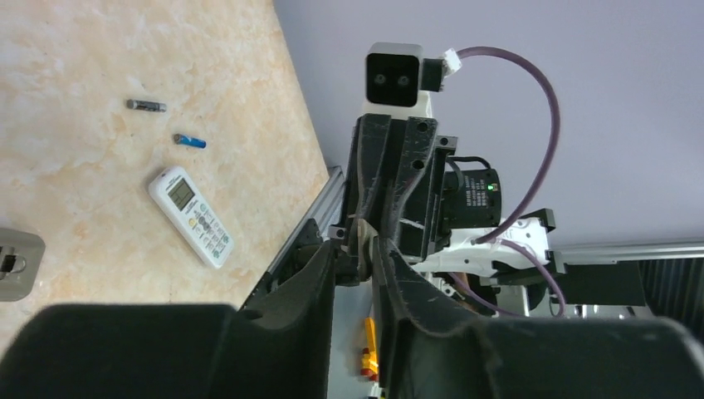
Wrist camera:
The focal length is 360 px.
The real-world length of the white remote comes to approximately 130 mm.
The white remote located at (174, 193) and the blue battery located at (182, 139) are 74 mm apart.
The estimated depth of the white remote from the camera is 389 mm.
